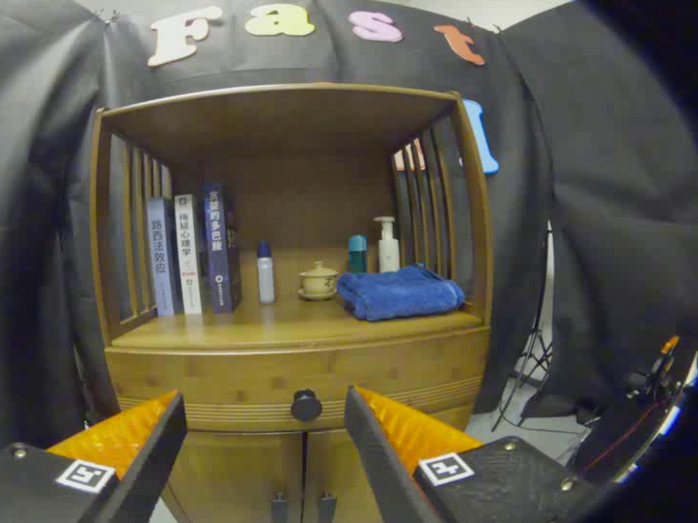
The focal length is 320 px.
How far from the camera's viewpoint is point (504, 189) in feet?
3.048

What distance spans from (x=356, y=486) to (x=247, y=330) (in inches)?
13.85

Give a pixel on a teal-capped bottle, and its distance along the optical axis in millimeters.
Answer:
(356, 254), 651 millimeters

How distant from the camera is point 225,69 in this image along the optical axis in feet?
2.337

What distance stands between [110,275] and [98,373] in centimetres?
55.2

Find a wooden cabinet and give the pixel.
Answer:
(297,302)

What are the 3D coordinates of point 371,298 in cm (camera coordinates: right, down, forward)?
(3.3, 6.1, 45.5)

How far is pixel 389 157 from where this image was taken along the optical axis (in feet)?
2.459

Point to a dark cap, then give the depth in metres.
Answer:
[265,251], 0.619 metres

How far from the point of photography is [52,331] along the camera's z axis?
0.492m

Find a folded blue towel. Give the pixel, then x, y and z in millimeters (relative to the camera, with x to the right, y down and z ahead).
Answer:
[400,291], at (78, 51, 469)

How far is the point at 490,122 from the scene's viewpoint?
0.902 metres

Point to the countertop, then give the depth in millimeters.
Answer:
(239, 331), 413 millimeters

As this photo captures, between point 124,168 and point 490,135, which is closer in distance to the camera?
point 124,168

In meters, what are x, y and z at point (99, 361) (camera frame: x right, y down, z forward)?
(-0.648, 0.311, 0.610)

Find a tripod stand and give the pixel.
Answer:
(534,350)

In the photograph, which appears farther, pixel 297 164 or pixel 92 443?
pixel 297 164

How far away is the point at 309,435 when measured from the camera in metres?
0.364

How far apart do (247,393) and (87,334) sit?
0.605 meters

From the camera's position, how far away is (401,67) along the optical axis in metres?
0.822

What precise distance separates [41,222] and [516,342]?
1.504 m

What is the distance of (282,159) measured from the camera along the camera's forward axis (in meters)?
0.704
